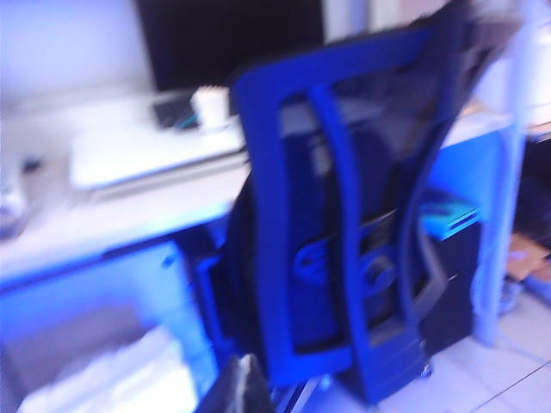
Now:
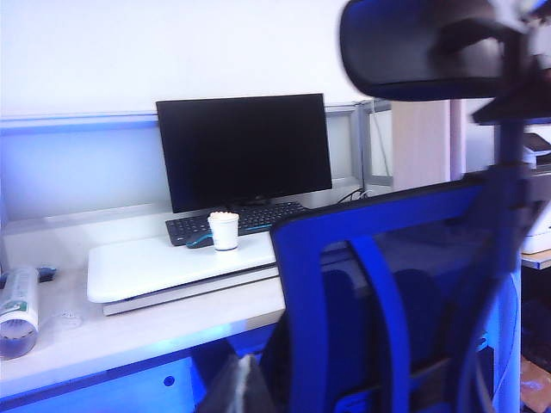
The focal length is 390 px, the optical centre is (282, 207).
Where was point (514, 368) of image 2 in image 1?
[501, 240]
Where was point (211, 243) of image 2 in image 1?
[199, 123]
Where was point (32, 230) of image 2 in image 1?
[7, 118]
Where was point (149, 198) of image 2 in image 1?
[130, 80]
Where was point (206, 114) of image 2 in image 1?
out of view
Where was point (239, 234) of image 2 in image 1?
[231, 114]
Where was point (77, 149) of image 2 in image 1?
[40, 23]
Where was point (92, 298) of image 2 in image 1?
[77, 185]
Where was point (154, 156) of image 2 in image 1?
[127, 29]
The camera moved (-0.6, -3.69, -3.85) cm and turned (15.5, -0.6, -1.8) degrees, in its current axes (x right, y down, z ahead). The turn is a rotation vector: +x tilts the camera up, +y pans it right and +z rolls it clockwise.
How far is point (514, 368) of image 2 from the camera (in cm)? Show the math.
Same point in image 1: (501, 240)
Lens distortion: small
Corrected for the turn = (501, 240) rotated by (-15.5, 0.6, 1.8) degrees = (518, 360)
Disparity in y = 360 - 368 = -8 px, too small to triangulate
Estimated depth ~ 104.5 cm
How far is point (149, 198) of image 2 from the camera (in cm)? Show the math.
Same point in image 1: (130, 80)
Lens distortion: small
Corrected for the turn = (130, 80) rotated by (-15.5, 0.6, 1.8) degrees = (144, 186)
Disparity in y = 186 - 198 = -12 px
Pixels from centre = 186 - 207 = -21 px
Depth = (focal length * move down - pixels from centre * move ahead) / disparity = (390 * (-3.69) - (-21) * (-3.85)) / (-12) = (-1439.1 - 80.85) / (-12) = -1519.95 / (-12) = 126.7 cm
